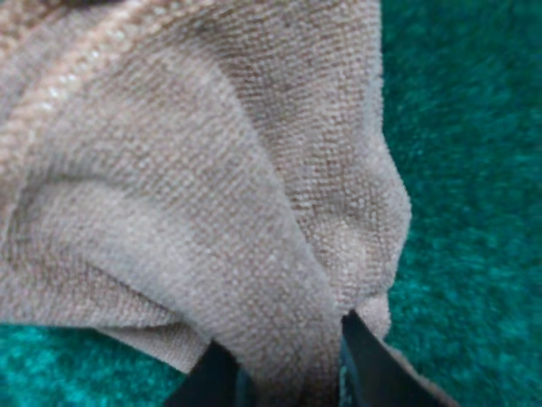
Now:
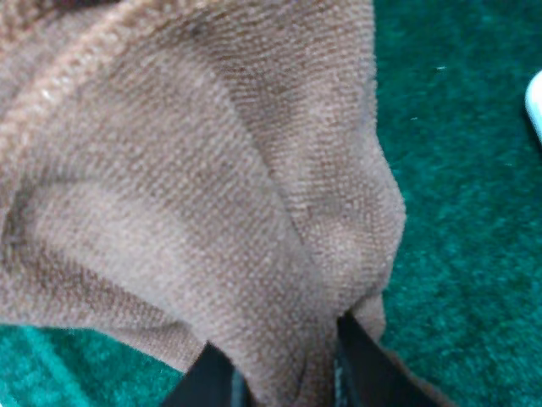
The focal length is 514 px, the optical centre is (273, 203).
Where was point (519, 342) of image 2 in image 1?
out of view
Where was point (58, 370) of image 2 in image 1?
out of view
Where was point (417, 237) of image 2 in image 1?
[506, 371]
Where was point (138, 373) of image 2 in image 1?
out of view
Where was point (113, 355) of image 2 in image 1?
out of view
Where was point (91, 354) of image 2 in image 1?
out of view
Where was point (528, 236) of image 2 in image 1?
out of view
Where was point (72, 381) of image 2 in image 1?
out of view
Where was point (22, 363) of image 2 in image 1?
out of view
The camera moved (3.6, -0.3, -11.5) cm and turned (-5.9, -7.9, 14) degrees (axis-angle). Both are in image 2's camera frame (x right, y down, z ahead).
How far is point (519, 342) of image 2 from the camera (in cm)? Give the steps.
Match in image 1: out of view, so can't triangulate
Depth ≈ 30.4 cm
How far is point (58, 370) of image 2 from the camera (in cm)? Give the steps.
Match in image 1: out of view, so can't triangulate
Depth ≈ 32.2 cm
